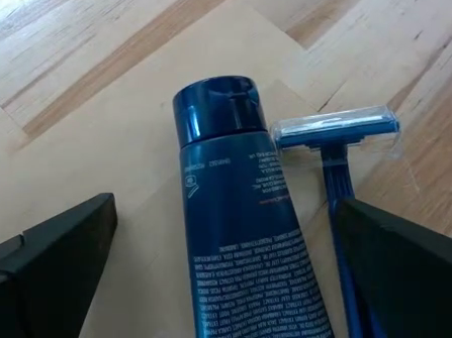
- In 3D, how far are the fingertips from the dark blue shave-butter tube seen at (255, 288), in centimetres? Roughly is fine. Digits only.
= 3
- need to line the fingers up with the blue razor seen at (325, 132), which way, left or right?
= right
- What is the current distance between the fingertips and the cap seen at (216, 104), in centimetres? Roughly is fine. Digits only.
= 4
